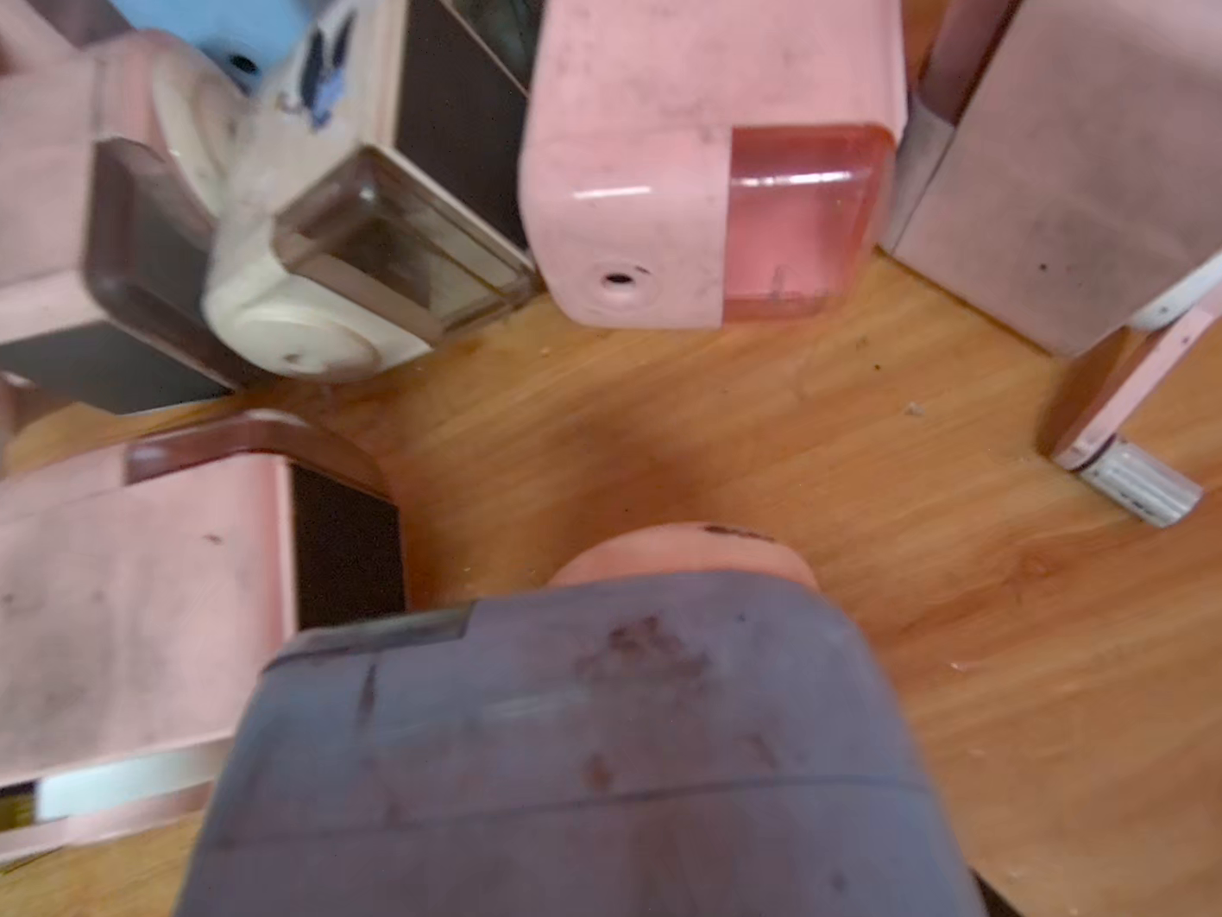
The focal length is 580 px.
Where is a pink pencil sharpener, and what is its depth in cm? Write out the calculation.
Location: (716, 116)
Opposite edges: (520, 164), (891, 164)
Apparent size = 891 − 520 = 371 px
Real size ≈ 7.6 cm
Depth = focal length × real size / apparent size = 580 × 7.6 / 371 = 11.9 cm
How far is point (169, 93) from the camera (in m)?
0.152
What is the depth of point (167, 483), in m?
0.122
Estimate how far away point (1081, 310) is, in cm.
12.7
